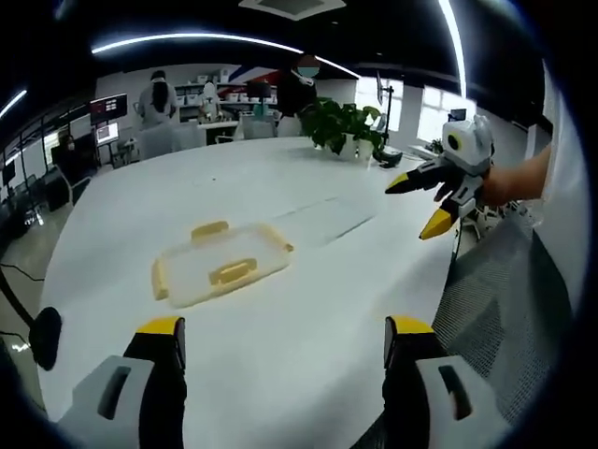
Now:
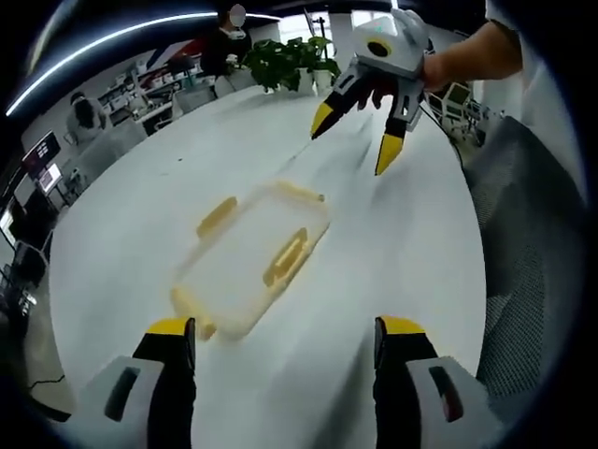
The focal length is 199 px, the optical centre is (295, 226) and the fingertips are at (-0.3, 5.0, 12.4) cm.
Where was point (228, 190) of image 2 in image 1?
[230, 215]
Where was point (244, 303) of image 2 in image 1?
[194, 289]
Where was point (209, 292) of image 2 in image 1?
[177, 273]
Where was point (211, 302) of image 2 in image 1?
[174, 280]
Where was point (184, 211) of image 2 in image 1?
[193, 217]
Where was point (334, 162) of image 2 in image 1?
[320, 228]
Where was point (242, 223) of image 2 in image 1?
[225, 242]
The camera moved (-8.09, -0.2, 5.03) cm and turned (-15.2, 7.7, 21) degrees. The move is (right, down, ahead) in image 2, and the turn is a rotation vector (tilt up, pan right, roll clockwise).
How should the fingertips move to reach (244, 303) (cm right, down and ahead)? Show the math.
Match in image 1: (194, 289)
Lens distortion: too large to triangulate
Estimated depth ≈ 16.5 cm
Right of the camera ≈ -4.5 cm
Down from the camera ≈ 6.9 cm
Offset = (right, down, depth) - fingertips = (-4.5, 6.9, 16.5) - (-0.3, 5.0, 12.4) = (-4.2, 1.9, 4.1) cm
Between the fingers? no
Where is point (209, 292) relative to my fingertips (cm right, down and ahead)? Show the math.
Match in image 1: (177, 273)
Lens distortion: too large to triangulate
Estimated depth ≈ 17.5 cm
Right of the camera ≈ -8.4 cm
Down from the camera ≈ 6.4 cm
Offset = (right, down, depth) - fingertips = (-8.4, 6.4, 17.5) - (-0.3, 5.0, 12.4) = (-8.1, 1.4, 5.1) cm
Between the fingers? no
